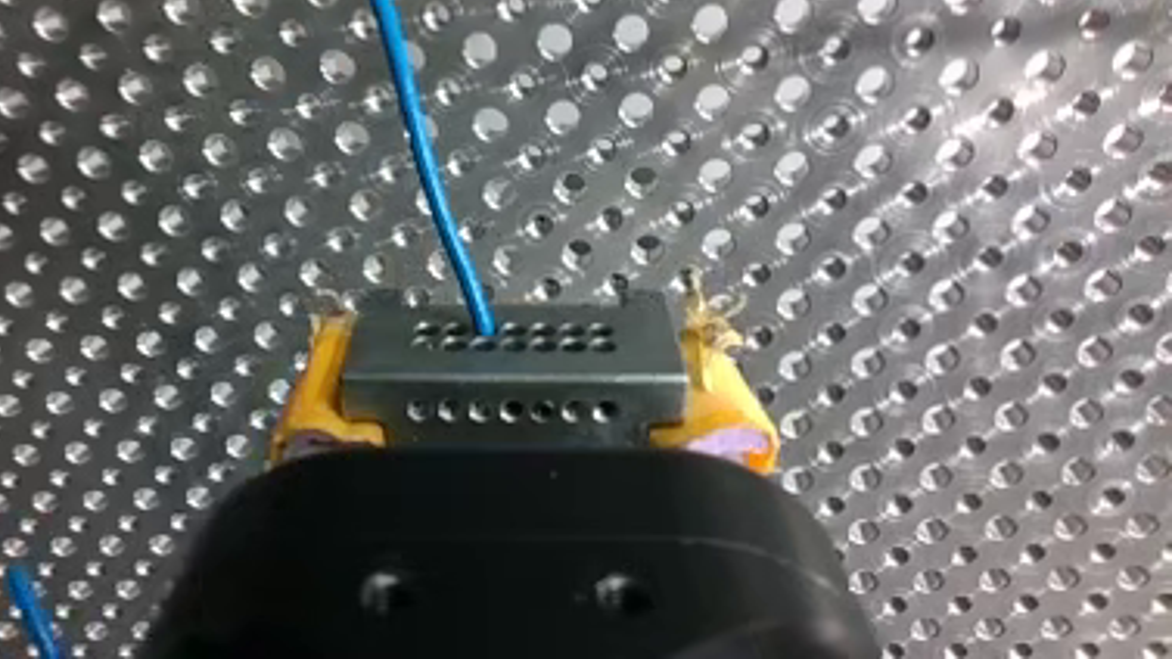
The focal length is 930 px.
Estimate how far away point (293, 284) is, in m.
0.30
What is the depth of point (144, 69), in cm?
28.2
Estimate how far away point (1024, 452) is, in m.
0.29
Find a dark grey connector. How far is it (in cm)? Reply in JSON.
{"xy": [508, 365], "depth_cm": 12.4}
